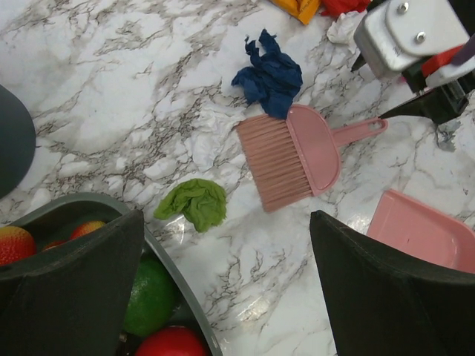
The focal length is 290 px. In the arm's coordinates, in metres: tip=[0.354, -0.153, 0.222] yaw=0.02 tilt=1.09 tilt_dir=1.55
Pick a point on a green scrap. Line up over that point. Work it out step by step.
Green scrap: at (198, 198)
Spot straight below the gripper: (220, 233)
Error right in the picture ≈ -0.026 m
Error up in the picture ≈ 0.040 m
Picture right, in the arm's axes = (cos(yaw), sin(yaw)) = (cos(0.02), sin(0.02)) = (1.000, 0.020)
Picture up, in the arm's axes = (-sin(yaw), cos(yaw)) = (-0.020, 1.000)
Move = error right × picture right + error up × picture up = -0.026 × (1.000, 0.020) + 0.040 × (-0.020, 1.000) = (-0.027, 0.039) m
Target = tip + move = (0.354, -0.153) + (-0.027, 0.039) = (0.327, -0.114) m
Length of the move = √((-0.027)² + 0.039²) = 0.047 m
Lined up already (within 0.02 m)? 0.047 ≥ 0.02, so no
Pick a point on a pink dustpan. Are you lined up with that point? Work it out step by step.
Pink dustpan: at (406, 225)
Spot straight below the gripper: (220, 233)
Error right in the picture ≈ 0.234 m
Error up in the picture ≈ 0.010 m
Picture right, in the arm's axes = (cos(yaw), sin(yaw)) = (cos(0.02), sin(0.02)) = (1.000, 0.020)
Picture up, in the arm's axes = (-sin(yaw), cos(yaw)) = (-0.020, 1.000)
Move = error right × picture right + error up × picture up = 0.234 × (1.000, 0.020) + 0.010 × (-0.020, 1.000) = (0.234, 0.015) m
Target = tip + move = (0.354, -0.153) + (0.234, 0.015) = (0.588, -0.138) m
Length of the move = √(0.234² + 0.015²) = 0.234 m
Lined up (within 0.02 m)? 0.234 ≥ 0.02, so no
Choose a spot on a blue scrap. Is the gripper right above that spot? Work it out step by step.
Blue scrap: at (271, 83)
Spot straight below the gripper: (220, 233)
Error right in the picture ≈ 0.060 m
Error up in the picture ≈ 0.185 m
Picture right, in the arm's axes = (cos(yaw), sin(yaw)) = (cos(0.02), sin(0.02)) = (1.000, 0.020)
Picture up, in the arm's axes = (-sin(yaw), cos(yaw)) = (-0.020, 1.000)
Move = error right × picture right + error up × picture up = 0.060 × (1.000, 0.020) + 0.185 × (-0.020, 1.000) = (0.056, 0.186) m
Target = tip + move = (0.354, -0.153) + (0.056, 0.186) = (0.410, 0.033) m
Length of the move = √(0.056² + 0.186²) = 0.194 m
Lined up (within 0.02 m)? 0.194 ≥ 0.02, so no
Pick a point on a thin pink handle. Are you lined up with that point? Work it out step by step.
Thin pink handle: at (369, 127)
Spot straight below the gripper: (220, 233)
Error right in the picture ≈ 0.196 m
Error up in the picture ≈ 0.139 m
Picture right, in the arm's axes = (cos(yaw), sin(yaw)) = (cos(0.02), sin(0.02)) = (1.000, 0.020)
Picture up, in the arm's axes = (-sin(yaw), cos(yaw)) = (-0.020, 1.000)
Move = error right × picture right + error up × picture up = 0.196 × (1.000, 0.020) + 0.139 × (-0.020, 1.000) = (0.193, 0.143) m
Target = tip + move = (0.354, -0.153) + (0.193, 0.143) = (0.547, -0.010) m
Length of the move = √(0.193² + 0.143²) = 0.240 m
Lined up (within 0.02 m)? 0.240 ≥ 0.02, so no
